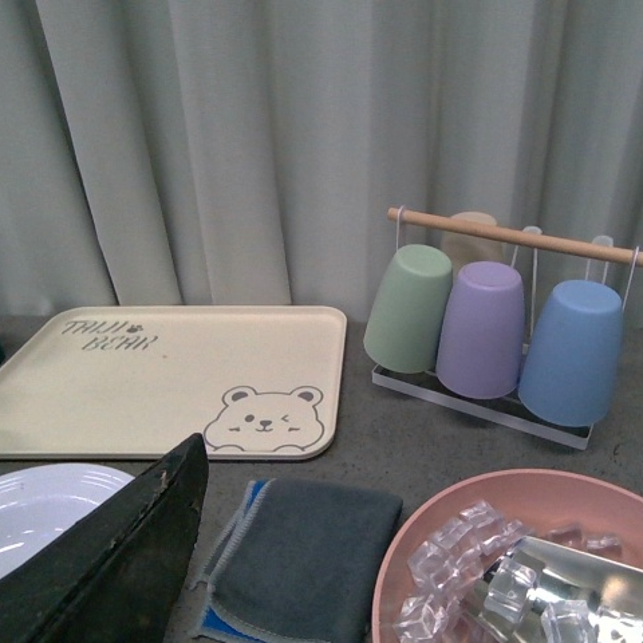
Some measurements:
The left-right offset of the plate at <0, 521> with respect to the end effector is 297 millimetres to the left.
The left-right offset of the dish rack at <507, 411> with respect to the end effector is 123 millimetres to the right.
From where the picture was taken, the dish rack is about 519 millimetres away.
